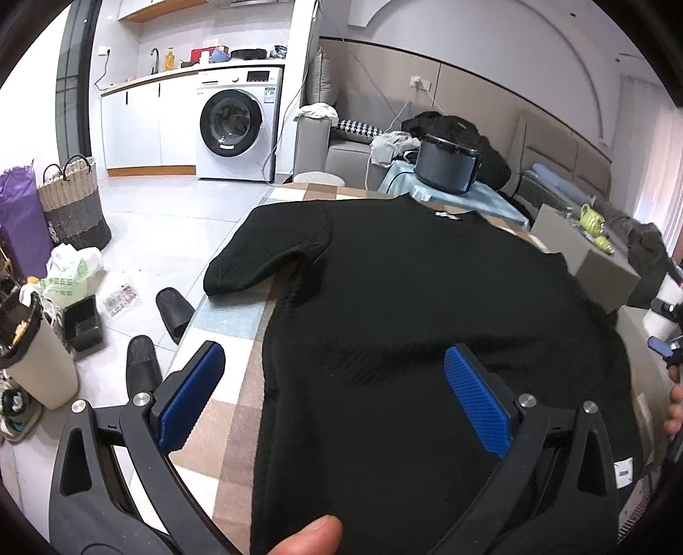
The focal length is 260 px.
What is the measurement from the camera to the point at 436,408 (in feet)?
0.812

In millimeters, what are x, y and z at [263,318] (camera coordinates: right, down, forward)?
(-88, 63, 326)

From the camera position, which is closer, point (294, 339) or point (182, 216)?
point (294, 339)

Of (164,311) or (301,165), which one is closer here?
(164,311)

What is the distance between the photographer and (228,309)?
12.89 inches

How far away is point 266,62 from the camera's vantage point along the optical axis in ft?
5.109

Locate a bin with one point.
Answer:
(39, 363)

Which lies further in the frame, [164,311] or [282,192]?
[164,311]

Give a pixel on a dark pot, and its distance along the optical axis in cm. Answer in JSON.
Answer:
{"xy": [448, 165], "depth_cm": 112.9}

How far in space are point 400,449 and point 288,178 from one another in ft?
7.002

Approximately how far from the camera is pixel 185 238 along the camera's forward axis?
1361mm

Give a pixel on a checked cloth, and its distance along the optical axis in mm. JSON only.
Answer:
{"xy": [239, 325], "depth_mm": 311}

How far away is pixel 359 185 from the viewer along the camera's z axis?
185.0cm

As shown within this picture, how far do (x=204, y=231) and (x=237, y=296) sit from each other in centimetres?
130.5

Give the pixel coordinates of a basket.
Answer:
[73, 205]

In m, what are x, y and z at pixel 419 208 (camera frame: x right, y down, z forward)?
(0.247, -0.171, 0.702)

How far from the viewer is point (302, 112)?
5.306 ft

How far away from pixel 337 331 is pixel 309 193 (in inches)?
18.19

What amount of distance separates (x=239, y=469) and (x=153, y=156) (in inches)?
111.15

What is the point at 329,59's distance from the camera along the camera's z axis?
1.898 metres

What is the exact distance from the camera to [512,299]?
16.66 inches
